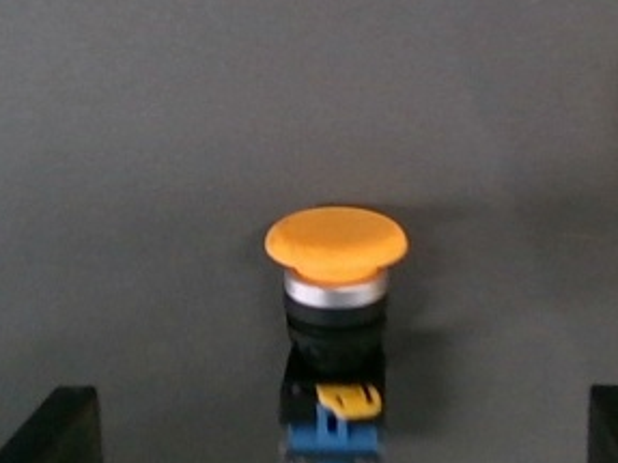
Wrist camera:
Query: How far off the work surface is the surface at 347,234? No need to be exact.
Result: about 18 millimeters
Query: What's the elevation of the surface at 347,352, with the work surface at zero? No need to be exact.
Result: about 28 millimeters
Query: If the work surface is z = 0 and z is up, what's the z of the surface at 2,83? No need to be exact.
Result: about 0 millimeters
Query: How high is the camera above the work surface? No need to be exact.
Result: about 236 millimeters
